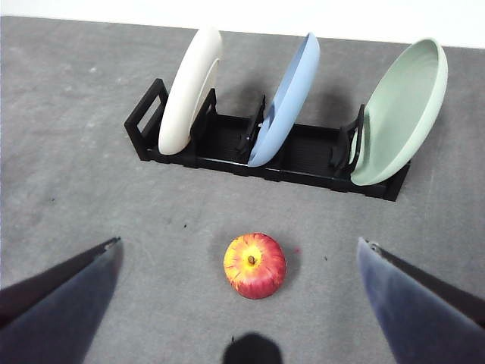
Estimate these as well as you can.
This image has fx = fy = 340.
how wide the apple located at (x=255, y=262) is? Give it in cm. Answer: 6.7 cm
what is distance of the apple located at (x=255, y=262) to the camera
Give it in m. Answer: 0.379 m
